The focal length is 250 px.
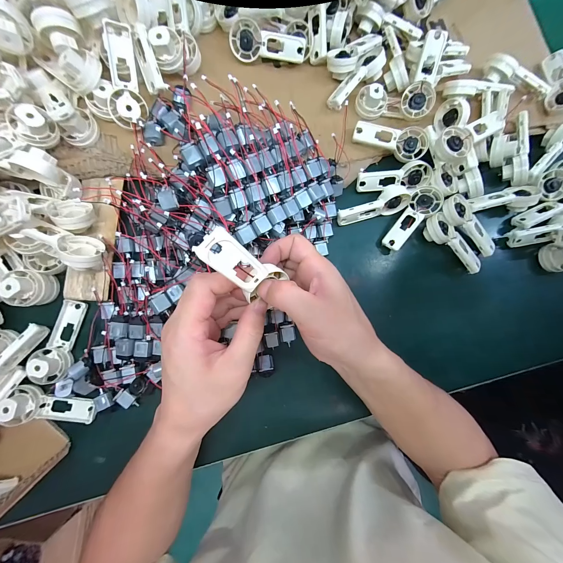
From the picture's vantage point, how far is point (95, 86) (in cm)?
27.2

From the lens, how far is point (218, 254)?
0.539 feet

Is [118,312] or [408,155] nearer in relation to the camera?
[118,312]

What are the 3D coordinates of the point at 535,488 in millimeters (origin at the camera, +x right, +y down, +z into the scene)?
(235, 192, 235)

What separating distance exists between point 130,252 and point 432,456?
0.40 metres

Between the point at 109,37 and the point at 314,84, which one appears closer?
the point at 109,37

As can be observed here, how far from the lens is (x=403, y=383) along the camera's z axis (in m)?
0.23

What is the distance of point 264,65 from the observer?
13.47 inches

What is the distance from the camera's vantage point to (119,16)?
0.27 m

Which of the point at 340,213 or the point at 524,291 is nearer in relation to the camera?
the point at 340,213

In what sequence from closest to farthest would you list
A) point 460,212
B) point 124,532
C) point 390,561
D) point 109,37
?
1. point 390,561
2. point 124,532
3. point 109,37
4. point 460,212

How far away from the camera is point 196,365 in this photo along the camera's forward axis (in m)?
0.18

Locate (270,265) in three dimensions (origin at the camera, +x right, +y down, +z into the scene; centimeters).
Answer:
(-0.9, -1.3, 21.0)

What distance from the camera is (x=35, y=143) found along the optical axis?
265mm

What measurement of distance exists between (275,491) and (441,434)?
0.19 m

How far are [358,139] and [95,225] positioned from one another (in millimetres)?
341

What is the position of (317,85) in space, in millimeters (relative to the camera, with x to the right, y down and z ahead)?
(48, -263, 341)

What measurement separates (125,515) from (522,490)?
35.6cm

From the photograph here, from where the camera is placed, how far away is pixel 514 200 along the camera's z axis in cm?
33.2

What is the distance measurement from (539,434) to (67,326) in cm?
59.3

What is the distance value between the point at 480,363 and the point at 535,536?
17.6 centimetres

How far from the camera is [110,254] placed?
297 mm

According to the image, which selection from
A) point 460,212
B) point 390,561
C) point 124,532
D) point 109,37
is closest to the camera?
point 390,561
